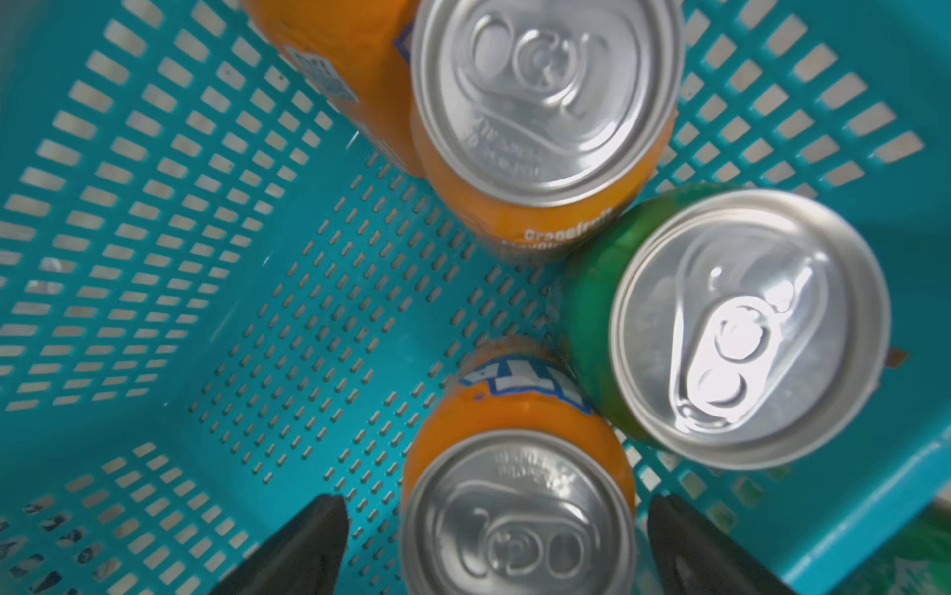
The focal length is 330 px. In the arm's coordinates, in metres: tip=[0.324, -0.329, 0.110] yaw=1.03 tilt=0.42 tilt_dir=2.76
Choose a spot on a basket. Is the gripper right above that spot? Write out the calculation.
Basket: pixel (129, 206)
Where the gripper would land: (487, 503)
Error right in the picture ≈ -0.143 m
Error up in the picture ≈ 0.088 m
Picture right, in the arm's axes = (cos(yaw), sin(yaw)) = (cos(1.03), sin(1.03)) = (0.515, 0.857)
Picture up, in the arm's axes = (-sin(yaw), cos(yaw)) = (-0.857, 0.515)
Move = error right · picture right + error up · picture up = -0.143 · (0.515, 0.857) + 0.088 · (-0.857, 0.515) = (-0.149, -0.077) m
Target = tip + move = (0.324, -0.329) + (-0.149, -0.077) = (0.175, -0.406) m
Distance to move = √((-0.149)² + (-0.077)²) = 0.168 m
Lined up (within 0.02 m)? 0.168 ≥ 0.02, so no
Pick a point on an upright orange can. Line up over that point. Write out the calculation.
Upright orange can: pixel (519, 519)
Where the gripper would land: (487, 503)
Error right in the picture ≈ 0.009 m
Error up in the picture ≈ 0.009 m (measured in the arm's xy plane; from this camera angle, the point appears below the landing spot)
Picture right, in the arm's axes = (cos(yaw), sin(yaw)) = (cos(1.03), sin(1.03)) = (0.515, 0.857)
Picture up, in the arm's axes = (-sin(yaw), cos(yaw)) = (-0.857, 0.515)
Move = error right · picture right + error up · picture up = 0.009 · (0.515, 0.857) + 0.009 · (-0.857, 0.515) = (-0.003, 0.012) m
Target = tip + move = (0.324, -0.329) + (-0.003, 0.012) = (0.321, -0.317) m
Distance to move = √((-0.003)² + 0.012²) = 0.012 m
Lined up to begin with (within 0.02 m)? 0.012 < 0.02, so yes
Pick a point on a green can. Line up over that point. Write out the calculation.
Green can: pixel (746, 330)
Where the gripper would land: (487, 503)
Error right in the picture ≈ 0.054 m
Error up in the picture ≈ 0.049 m
Picture right, in the arm's axes = (cos(yaw), sin(yaw)) = (cos(1.03), sin(1.03)) = (0.515, 0.857)
Picture up, in the arm's axes = (-sin(yaw), cos(yaw)) = (-0.857, 0.515)
Move = error right · picture right + error up · picture up = 0.054 · (0.515, 0.857) + 0.049 · (-0.857, 0.515) = (-0.014, 0.072) m
Target = tip + move = (0.324, -0.329) + (-0.014, 0.072) = (0.310, -0.257) m
Distance to move = √((-0.014)² + 0.072²) = 0.073 m
Lined up to begin with (within 0.02 m)? 0.073 ≥ 0.02, so no
